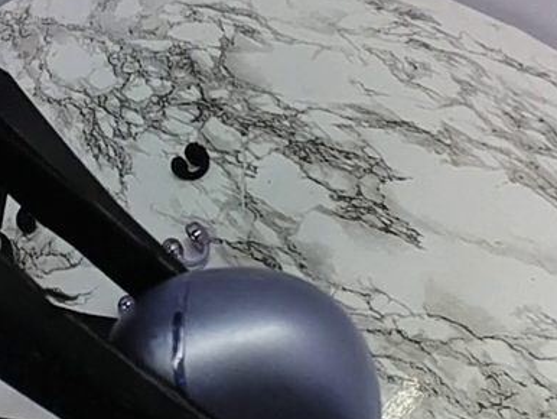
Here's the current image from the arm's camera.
**Question:** How far does the spot at (13, 189) lie from the point of view of this shot? Roughly is fine.
**Answer:** 8 centimetres

**Question:** Estimate how far from the lens the marble table at (481, 216) is. Roughly is fine.
**Answer:** 32 centimetres

**Question:** How far away from the viewer does the spot at (132, 337) sit? Roughly is fine.
**Answer:** 7 centimetres

**Question:** Guess how far the spot at (220, 302) is from the lens. Roughly is fine.
**Answer:** 7 centimetres

**Question:** How far would I have to move to get from the spot at (502, 132) to the marble table at (481, 216) in a straight line? Roughly is fine.
**Answer:** 10 centimetres

**Question:** Taking depth into account, what's the distance between the spot at (132, 337) and the spot at (13, 189)? Roughly is fine.
**Answer:** 4 centimetres

